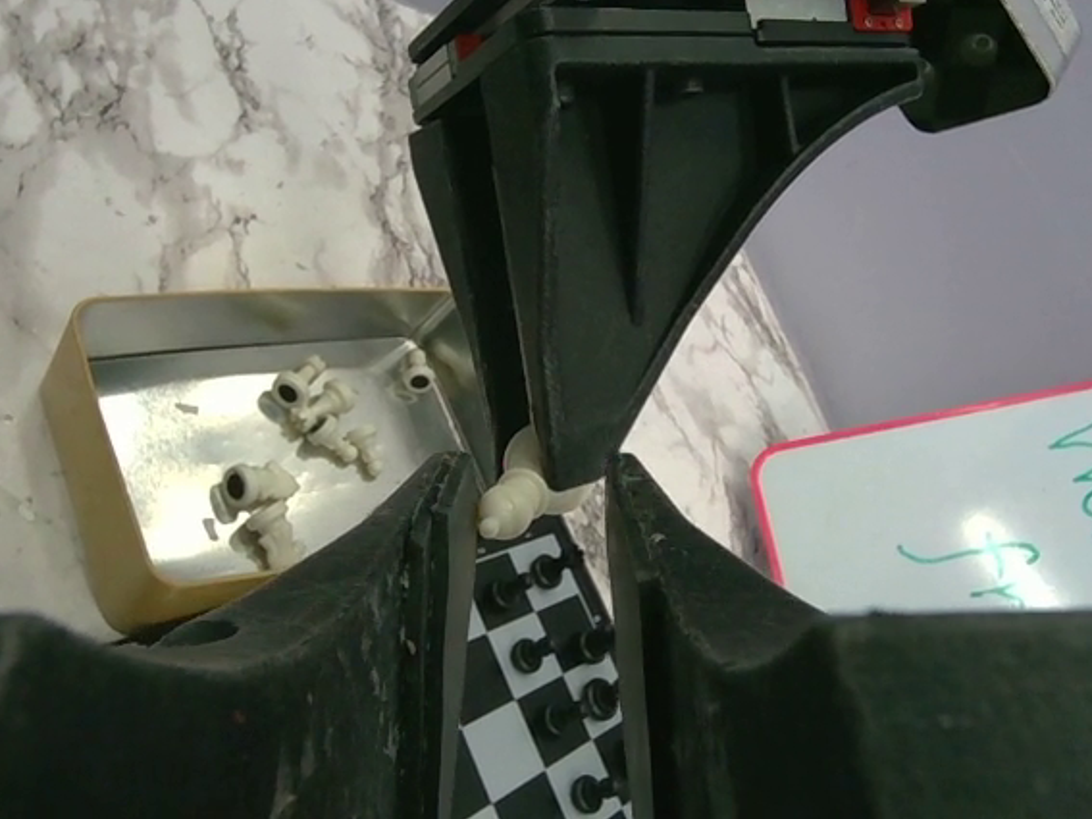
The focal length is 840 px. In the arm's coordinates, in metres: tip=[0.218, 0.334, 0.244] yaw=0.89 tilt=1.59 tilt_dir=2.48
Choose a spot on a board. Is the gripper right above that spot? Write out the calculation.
Board: at (519, 764)
Spot straight below the gripper: (508, 491)
Offset right in the image ≈ 0.147 m
Offset up in the image ≈ 0.022 m (measured in the arm's xy plane; from this camera angle, the point appears below the landing spot)
Image right, in the arm's axes = (cos(yaw), sin(yaw)) = (cos(0.89), sin(0.89)) = (0.629, 0.777)
Image up, in the arm's axes = (-sin(yaw), cos(yaw)) = (-0.777, 0.629)
Move = offset right × image right + offset up × image up = 0.147 × (0.629, 0.777) + 0.022 × (-0.777, 0.629) = (0.075, 0.128) m
Goal = tip + move = (0.218, 0.334) + (0.075, 0.128) = (0.293, 0.462) m
Length of the move = √(0.075² + 0.128²) = 0.148 m
Lined up (within 0.02 m)? 0.148 ≥ 0.02, so no
